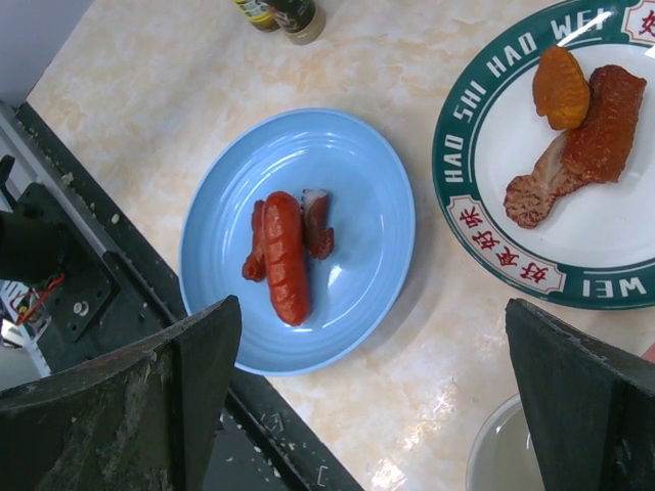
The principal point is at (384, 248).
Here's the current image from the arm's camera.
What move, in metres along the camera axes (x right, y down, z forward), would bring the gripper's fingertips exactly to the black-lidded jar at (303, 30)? (-0.065, -0.208, 0.228)
